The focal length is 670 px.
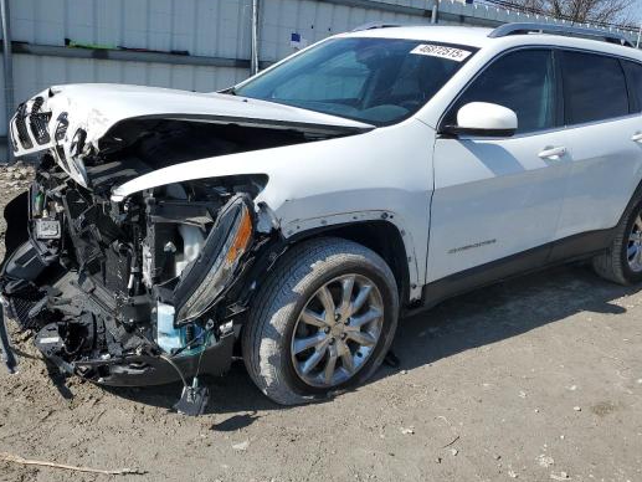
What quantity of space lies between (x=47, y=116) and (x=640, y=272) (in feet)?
15.0

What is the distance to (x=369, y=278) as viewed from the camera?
3.36 metres

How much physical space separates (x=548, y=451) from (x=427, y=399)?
2.14 feet

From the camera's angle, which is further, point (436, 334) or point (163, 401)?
point (436, 334)

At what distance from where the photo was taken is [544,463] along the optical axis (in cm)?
305

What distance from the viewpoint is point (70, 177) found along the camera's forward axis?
130 inches

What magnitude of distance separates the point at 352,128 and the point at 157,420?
66.6 inches

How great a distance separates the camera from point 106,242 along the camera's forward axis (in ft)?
10.3

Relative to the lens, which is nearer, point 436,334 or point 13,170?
point 436,334

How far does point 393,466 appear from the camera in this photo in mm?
2955

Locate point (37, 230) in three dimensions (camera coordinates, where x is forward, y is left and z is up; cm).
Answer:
(358, 149, 6)

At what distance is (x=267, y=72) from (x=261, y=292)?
2232mm

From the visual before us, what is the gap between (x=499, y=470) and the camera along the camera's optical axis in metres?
2.99

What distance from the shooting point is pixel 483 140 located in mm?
3745

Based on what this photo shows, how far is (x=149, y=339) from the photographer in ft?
9.54

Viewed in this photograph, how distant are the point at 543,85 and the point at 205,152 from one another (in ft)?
7.55

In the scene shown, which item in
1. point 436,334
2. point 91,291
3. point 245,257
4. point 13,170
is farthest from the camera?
point 13,170

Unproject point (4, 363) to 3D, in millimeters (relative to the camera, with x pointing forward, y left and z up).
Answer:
(3231, 1497, -578)

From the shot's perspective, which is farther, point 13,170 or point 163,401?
point 13,170

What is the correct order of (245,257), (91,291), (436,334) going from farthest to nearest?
(436,334)
(91,291)
(245,257)

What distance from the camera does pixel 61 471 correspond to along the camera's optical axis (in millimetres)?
2795

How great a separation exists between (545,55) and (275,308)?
99.7 inches

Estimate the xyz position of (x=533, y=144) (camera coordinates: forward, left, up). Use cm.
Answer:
(403, -130, 59)
